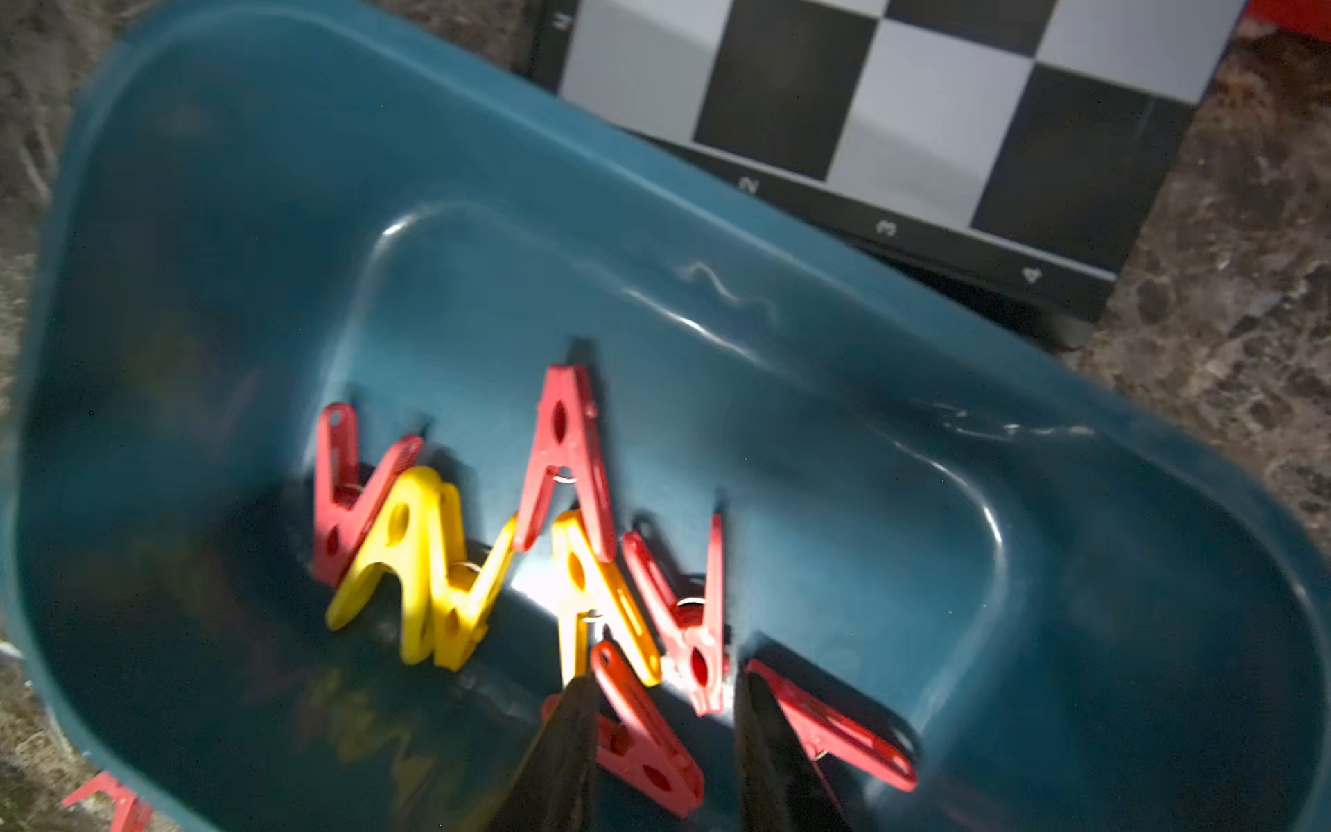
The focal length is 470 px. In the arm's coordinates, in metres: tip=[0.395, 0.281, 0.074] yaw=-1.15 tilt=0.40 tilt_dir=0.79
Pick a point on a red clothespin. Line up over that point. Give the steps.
Red clothespin: at (690, 625)
Where the gripper would land: (686, 581)
Error right in the image ≈ 0.001 m
Error up in the image ≈ -0.012 m
Image right, in the arm's axes = (cos(yaw), sin(yaw)) = (cos(-1.15), sin(-1.15)) = (0.408, -0.913)
Image up, in the arm's axes = (-sin(yaw), cos(yaw)) = (0.913, 0.408)
Move = error right × image right + error up × image up = 0.001 × (0.408, -0.913) + (-0.012) × (0.913, 0.408) = (-0.011, -0.006) m
Target = tip + move = (0.395, 0.281) + (-0.011, -0.006) = (0.384, 0.275) m
Distance to move = √((-0.011)² + (-0.006)²) = 0.013 m
Already lined up (within 0.02 m)? 0.013 < 0.02, so yes
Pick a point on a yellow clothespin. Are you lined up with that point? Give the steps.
Yellow clothespin: at (593, 587)
Where the gripper would land: (686, 581)
Error right in the image ≈ -0.027 m
Error up in the image ≈ 0.000 m
Image right, in the arm's axes = (cos(yaw), sin(yaw)) = (cos(-1.15), sin(-1.15)) = (0.408, -0.913)
Image up, in the arm's axes = (-sin(yaw), cos(yaw)) = (0.913, 0.408)
Move = error right × image right + error up × image up = -0.027 × (0.408, -0.913) + 0.000 × (0.913, 0.408) = (-0.011, 0.025) m
Target = tip + move = (0.395, 0.281) + (-0.011, 0.025) = (0.384, 0.306) m
Distance to move = √((-0.011)² + 0.025²) = 0.027 m
Lined up (within 0.02 m)? 0.027 ≥ 0.02, so no
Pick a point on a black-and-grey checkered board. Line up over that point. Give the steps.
Black-and-grey checkered board: at (968, 131)
Where the gripper would land: (686, 581)
Error right in the image ≈ 0.061 m
Error up in the image ≈ 0.109 m
Image right, in the arm's axes = (cos(yaw), sin(yaw)) = (cos(-1.15), sin(-1.15)) = (0.408, -0.913)
Image up, in the arm's axes = (-sin(yaw), cos(yaw)) = (0.913, 0.408)
Move = error right × image right + error up × image up = 0.061 × (0.408, -0.913) + 0.109 × (0.913, 0.408) = (0.124, -0.011) m
Target = tip + move = (0.395, 0.281) + (0.124, -0.011) = (0.519, 0.270) m
Distance to move = √(0.124² + (-0.011)²) = 0.124 m
Already lined up (within 0.02 m)? 0.124 ≥ 0.02, so no
